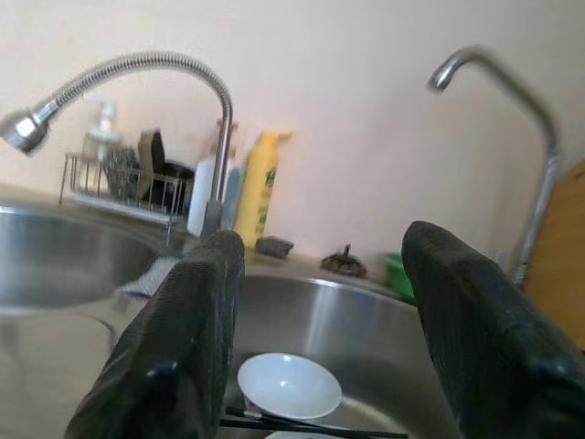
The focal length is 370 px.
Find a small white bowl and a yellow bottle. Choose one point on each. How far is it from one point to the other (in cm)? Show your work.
Small white bowl: pixel (289, 386), depth ≈ 48.3 cm
Yellow bottle: pixel (257, 191), depth ≈ 60.6 cm
Gap in the image plane ≈ 26.8 cm
Depth gap = 60.6 - 48.3 = 12.3 cm
Straight-line distance = √(gap in the image plane² + depth gap²) = √(26.8² + 12.3²) = 29.5 cm
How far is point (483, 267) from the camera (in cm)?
7.1
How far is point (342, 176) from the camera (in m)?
0.633
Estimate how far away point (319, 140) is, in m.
0.632
